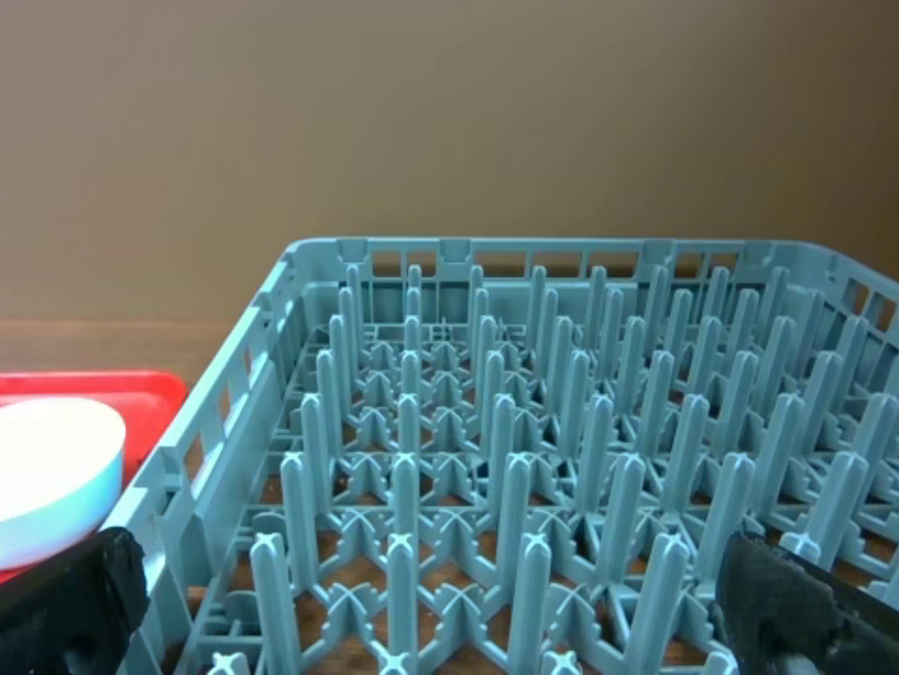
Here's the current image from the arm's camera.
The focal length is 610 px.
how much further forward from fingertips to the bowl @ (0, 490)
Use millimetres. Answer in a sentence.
Ignoring sideways offset, the bowl @ (0, 490) is ahead of the fingertips along the tool axis by 203mm.
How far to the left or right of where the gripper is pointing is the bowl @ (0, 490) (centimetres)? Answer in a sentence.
In the left-right direction, the bowl @ (0, 490) is displaced from the claw by 24.7cm left.
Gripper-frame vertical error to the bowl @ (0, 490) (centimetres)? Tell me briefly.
Move the gripper 15.2cm down.
